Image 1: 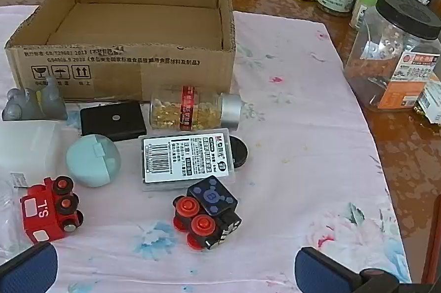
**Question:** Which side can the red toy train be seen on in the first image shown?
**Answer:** Left

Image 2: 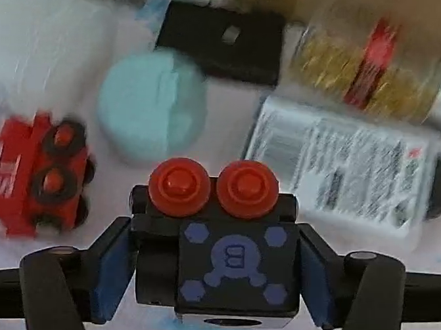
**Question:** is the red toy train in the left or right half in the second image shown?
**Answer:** Left

